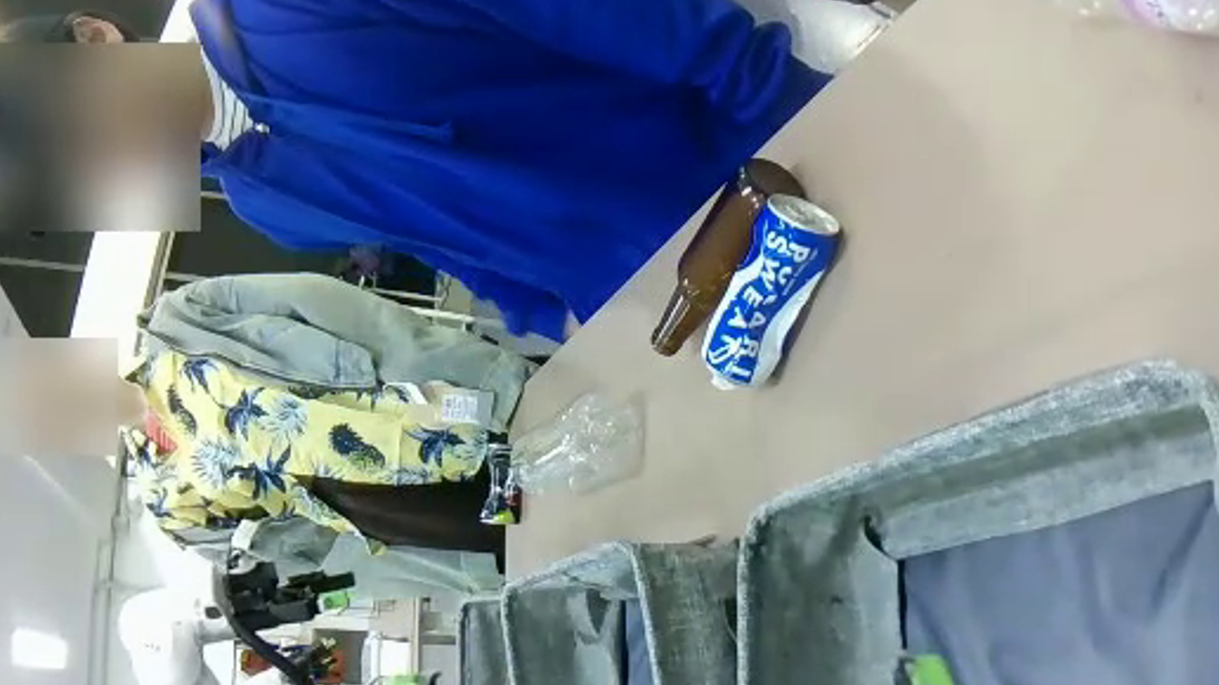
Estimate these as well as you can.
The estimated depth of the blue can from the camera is 21.0 inches.
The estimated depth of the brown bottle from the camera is 23.9 inches.
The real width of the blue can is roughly 1.9 inches.
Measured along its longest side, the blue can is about 5.4 inches.
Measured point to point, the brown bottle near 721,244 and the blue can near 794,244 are 3.4 inches apart.
